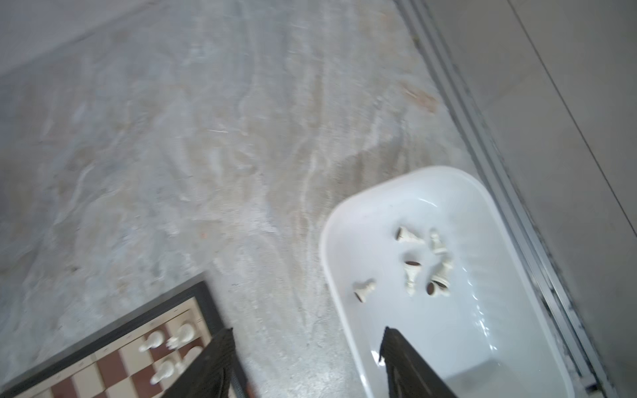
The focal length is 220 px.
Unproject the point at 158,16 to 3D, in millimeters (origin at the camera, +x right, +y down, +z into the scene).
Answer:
(-208, -261, 313)

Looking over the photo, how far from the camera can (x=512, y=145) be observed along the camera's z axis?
292 millimetres

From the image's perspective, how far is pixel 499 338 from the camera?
0.805 feet

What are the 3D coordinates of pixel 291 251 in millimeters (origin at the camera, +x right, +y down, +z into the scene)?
(-19, 43, 273)

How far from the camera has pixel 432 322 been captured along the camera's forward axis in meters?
0.254

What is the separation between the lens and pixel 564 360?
250mm

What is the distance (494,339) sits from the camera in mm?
250

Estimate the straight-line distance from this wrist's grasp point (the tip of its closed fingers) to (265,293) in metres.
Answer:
0.187

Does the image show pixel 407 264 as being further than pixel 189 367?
Yes

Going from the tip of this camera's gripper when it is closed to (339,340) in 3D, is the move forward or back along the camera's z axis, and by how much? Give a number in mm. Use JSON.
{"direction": "forward", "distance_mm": 165}

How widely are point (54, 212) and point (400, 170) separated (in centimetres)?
45.5

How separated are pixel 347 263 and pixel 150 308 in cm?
25.0

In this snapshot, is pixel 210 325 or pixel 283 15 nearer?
pixel 210 325

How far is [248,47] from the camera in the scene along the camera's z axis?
0.300 meters

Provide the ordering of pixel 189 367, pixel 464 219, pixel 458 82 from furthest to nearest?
pixel 458 82 > pixel 464 219 > pixel 189 367

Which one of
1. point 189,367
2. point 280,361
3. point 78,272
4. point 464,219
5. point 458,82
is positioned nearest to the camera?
point 189,367

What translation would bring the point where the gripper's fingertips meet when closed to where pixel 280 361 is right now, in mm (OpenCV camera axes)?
(-30, 110, 168)

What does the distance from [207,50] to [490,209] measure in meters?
0.378

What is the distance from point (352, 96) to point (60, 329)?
46.6 centimetres

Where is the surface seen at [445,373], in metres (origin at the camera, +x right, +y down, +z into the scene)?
(0.157, 0.167, 0.251)

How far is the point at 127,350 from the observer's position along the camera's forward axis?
0.850 ft

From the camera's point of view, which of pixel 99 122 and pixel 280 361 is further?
pixel 99 122

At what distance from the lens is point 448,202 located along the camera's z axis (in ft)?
0.827

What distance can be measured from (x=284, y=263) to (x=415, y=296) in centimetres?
15.7

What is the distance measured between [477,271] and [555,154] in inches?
5.96

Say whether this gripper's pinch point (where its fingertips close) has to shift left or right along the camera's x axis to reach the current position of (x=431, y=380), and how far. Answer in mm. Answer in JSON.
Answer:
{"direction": "right", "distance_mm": 37}

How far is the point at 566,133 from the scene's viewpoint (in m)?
0.235
